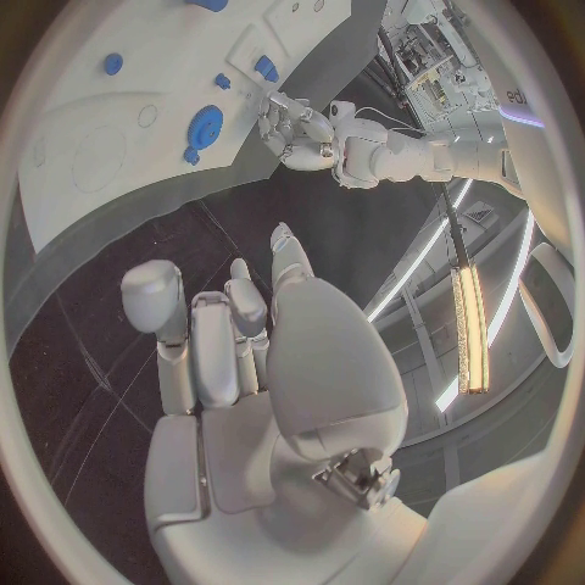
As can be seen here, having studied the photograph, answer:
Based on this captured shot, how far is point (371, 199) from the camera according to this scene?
0.915 metres

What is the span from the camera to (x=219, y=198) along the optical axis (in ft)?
2.747

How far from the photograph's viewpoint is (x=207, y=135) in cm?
18.9

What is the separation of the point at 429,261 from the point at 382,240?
2.640 m

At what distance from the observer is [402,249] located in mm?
1063

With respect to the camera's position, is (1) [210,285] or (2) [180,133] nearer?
(2) [180,133]

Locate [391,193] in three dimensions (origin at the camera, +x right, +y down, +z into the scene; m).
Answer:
(0.700, -0.526, 0.891)

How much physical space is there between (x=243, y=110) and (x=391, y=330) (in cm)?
291.8

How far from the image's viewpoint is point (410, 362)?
1.892 metres

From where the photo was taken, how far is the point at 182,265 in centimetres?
71.3

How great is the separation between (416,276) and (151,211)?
12.429 ft

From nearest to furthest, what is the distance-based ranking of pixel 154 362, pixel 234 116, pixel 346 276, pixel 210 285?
pixel 234 116 → pixel 154 362 → pixel 210 285 → pixel 346 276

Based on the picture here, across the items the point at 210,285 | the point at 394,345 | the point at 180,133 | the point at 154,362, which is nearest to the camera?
the point at 180,133

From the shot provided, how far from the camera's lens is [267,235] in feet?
3.119

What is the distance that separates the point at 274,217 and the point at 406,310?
244.9cm

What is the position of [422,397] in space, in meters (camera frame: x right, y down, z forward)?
(1.706, 1.075, 1.484)

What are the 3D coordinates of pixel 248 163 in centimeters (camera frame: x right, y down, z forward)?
(-12.2, -32.0, 44.7)

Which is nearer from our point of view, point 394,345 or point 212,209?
point 212,209

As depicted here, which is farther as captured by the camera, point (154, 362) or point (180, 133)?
point (154, 362)

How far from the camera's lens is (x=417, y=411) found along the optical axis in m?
1.449

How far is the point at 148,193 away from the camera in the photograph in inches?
7.26

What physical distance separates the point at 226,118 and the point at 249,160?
235mm

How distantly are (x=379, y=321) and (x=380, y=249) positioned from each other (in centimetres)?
195.6
